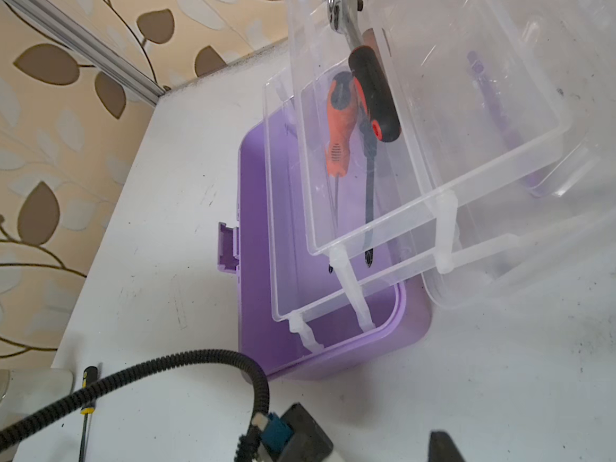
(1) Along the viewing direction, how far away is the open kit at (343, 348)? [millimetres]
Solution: 250mm
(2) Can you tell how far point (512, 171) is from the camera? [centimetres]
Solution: 13.8cm
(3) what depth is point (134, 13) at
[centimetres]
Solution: 72.6cm
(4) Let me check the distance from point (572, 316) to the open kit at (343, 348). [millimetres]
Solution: 161mm
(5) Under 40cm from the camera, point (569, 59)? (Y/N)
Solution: Y
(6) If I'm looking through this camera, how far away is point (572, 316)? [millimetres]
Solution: 217mm
